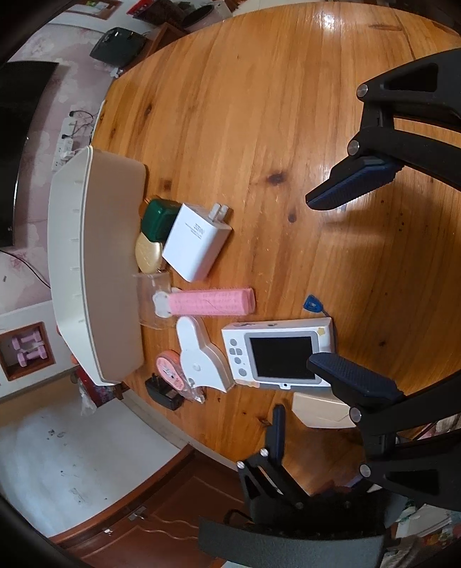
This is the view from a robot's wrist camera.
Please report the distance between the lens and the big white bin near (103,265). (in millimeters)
197
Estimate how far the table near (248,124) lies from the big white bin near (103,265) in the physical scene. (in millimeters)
202
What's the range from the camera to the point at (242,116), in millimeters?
157
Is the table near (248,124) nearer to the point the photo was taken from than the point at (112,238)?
Yes
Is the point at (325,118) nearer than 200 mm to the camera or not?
Yes
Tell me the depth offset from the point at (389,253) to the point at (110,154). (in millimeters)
43
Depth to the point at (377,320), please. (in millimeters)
137
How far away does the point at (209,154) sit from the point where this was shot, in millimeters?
179
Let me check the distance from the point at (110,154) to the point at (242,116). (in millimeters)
141
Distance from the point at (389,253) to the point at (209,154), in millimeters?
174
